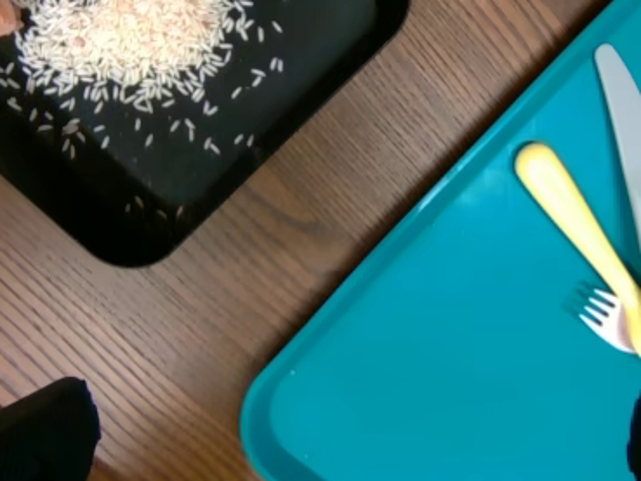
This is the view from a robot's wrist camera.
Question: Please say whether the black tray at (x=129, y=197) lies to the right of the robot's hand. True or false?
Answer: false

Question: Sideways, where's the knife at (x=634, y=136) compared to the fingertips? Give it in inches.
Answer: right 5.6

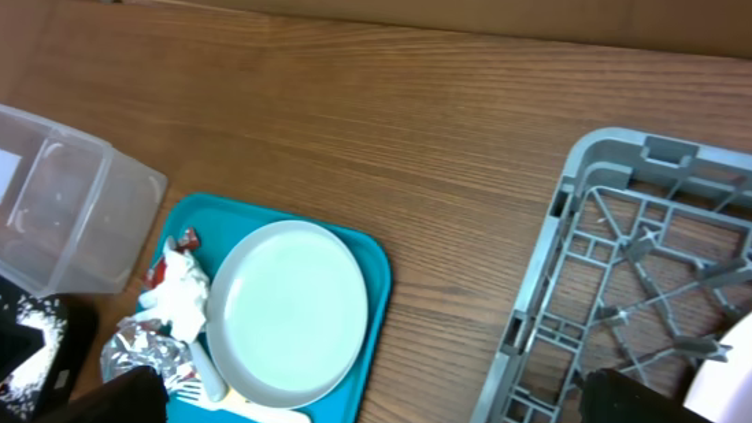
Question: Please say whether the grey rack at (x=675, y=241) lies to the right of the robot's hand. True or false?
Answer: true

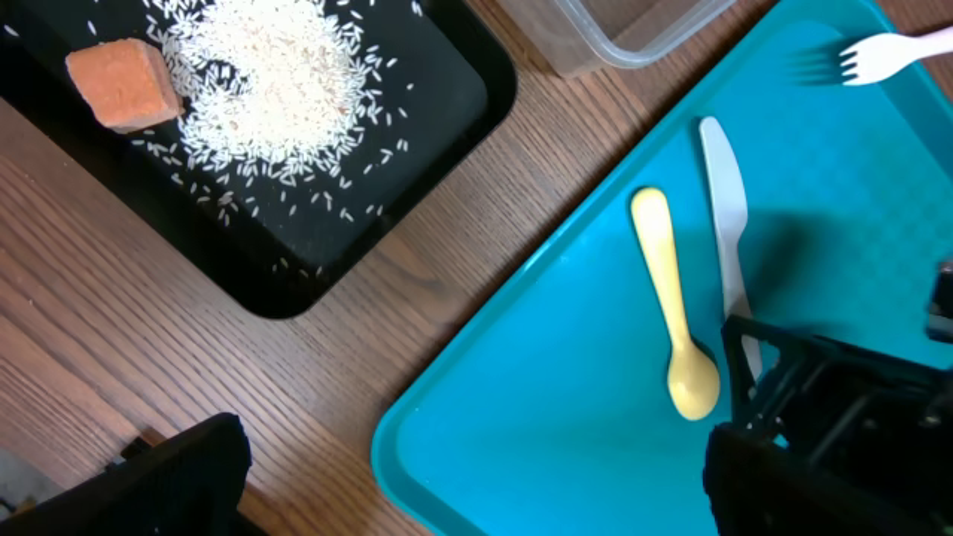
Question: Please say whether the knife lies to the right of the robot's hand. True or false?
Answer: true

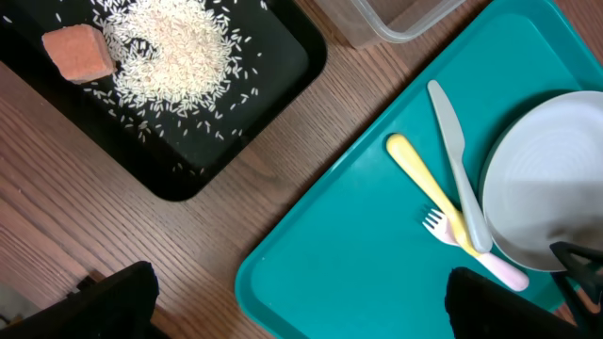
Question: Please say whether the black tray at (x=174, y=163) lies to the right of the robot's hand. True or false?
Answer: false

